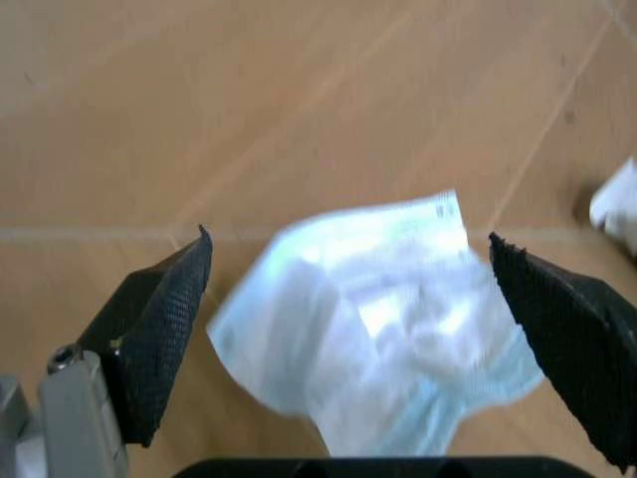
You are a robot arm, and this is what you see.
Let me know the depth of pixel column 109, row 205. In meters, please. The depth is 0.20 m.
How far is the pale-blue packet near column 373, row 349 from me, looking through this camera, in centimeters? It's 18 cm away.
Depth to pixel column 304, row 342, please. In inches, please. The depth is 7 in.
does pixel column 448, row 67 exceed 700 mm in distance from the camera no
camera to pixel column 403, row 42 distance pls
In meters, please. The camera is 0.29 m from pixel column 403, row 42.
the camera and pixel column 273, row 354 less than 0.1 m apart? no
